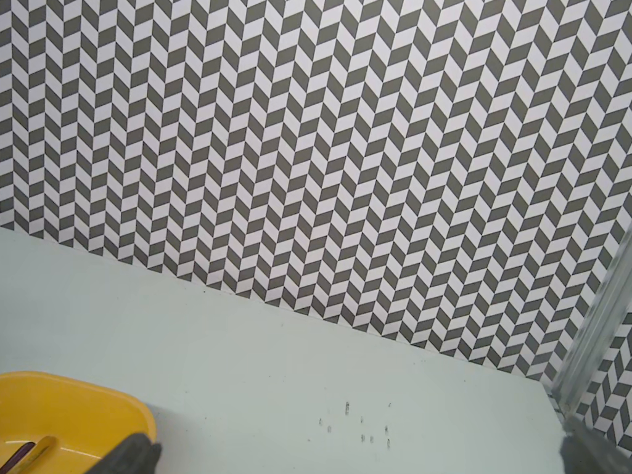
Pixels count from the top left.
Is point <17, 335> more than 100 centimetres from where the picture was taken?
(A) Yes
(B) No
B

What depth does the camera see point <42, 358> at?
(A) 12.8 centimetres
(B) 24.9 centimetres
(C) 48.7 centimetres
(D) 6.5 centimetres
C

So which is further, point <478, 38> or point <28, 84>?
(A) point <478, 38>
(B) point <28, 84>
B

